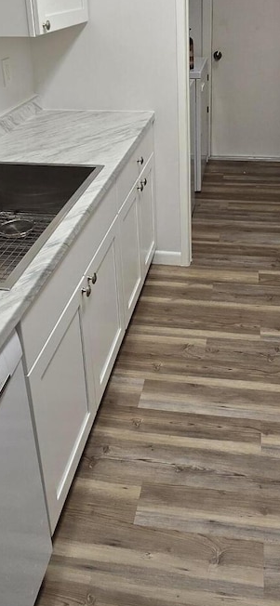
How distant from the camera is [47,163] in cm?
200

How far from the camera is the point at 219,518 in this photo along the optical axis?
188 centimetres

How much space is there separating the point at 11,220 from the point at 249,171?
9.20ft

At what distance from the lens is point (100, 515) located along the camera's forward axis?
191 cm

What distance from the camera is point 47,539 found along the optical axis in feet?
5.56

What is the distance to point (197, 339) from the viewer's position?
8.42ft

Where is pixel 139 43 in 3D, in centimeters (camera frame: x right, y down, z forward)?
(-1, -124, 250)

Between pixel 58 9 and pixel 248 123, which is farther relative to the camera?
pixel 248 123

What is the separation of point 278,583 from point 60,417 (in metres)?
0.74

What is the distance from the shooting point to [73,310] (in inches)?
66.2

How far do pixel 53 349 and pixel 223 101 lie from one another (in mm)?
3437

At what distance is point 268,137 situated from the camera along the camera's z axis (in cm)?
443

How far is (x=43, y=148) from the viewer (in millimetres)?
2165

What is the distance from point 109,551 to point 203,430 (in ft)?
1.72

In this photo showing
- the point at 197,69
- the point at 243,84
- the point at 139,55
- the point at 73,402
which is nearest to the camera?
the point at 73,402

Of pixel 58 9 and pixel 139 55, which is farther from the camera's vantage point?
pixel 139 55

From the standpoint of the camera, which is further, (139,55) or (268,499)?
(139,55)

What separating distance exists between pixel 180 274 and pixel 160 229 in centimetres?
27

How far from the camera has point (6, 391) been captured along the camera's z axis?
1.27 meters

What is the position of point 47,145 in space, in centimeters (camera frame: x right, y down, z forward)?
(-37, -64, 220)

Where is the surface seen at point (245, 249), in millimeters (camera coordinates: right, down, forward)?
(605, -319, 3219)

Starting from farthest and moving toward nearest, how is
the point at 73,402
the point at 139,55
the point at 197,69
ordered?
the point at 197,69 → the point at 139,55 → the point at 73,402

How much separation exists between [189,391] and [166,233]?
102 cm
